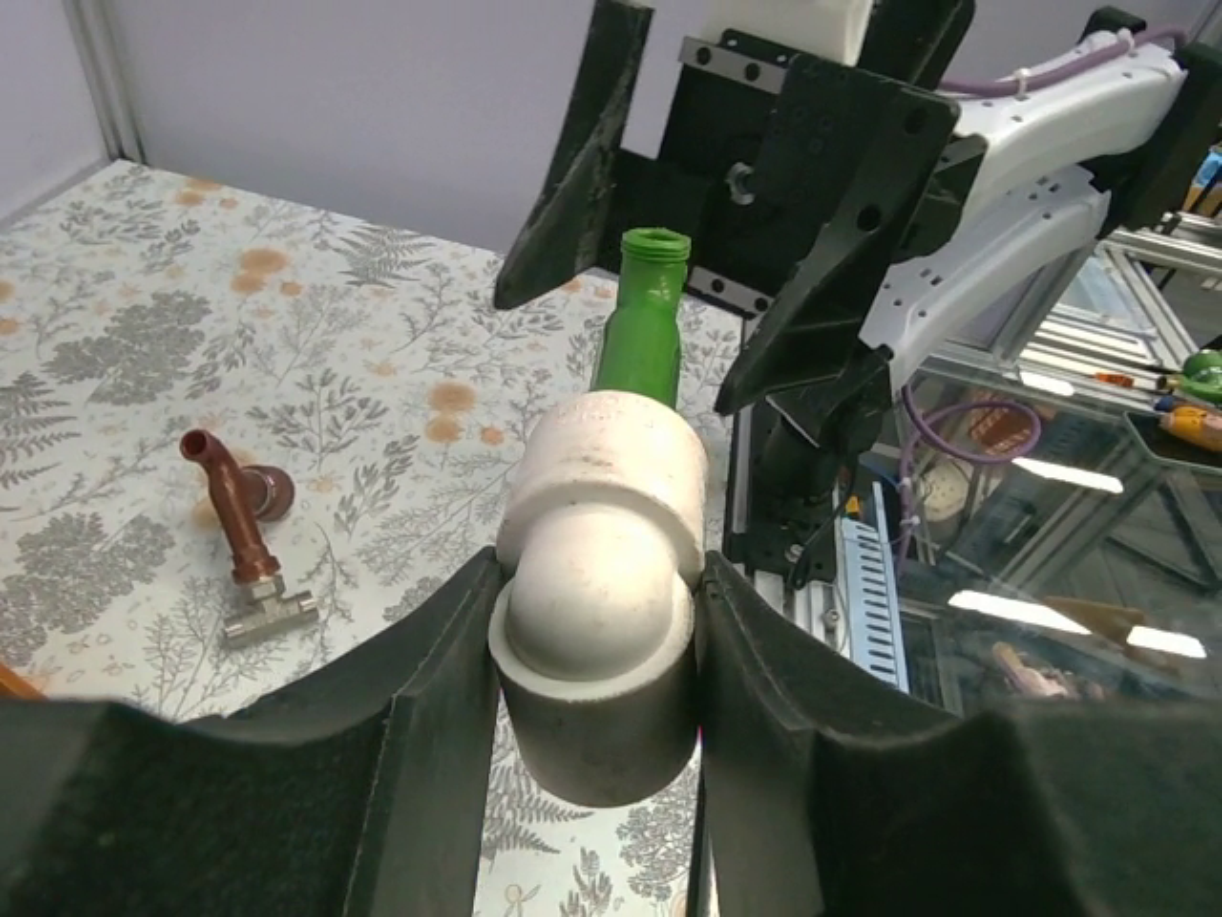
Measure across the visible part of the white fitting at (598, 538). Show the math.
Actual size: about 7.0 cm
Edges: (586, 804), (605, 392)
Size in the image = sqrt((605 - 586)^2 + (804 - 392)^2) = 412 px
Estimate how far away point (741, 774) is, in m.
0.083
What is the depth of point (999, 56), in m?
0.674
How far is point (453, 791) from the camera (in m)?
0.089
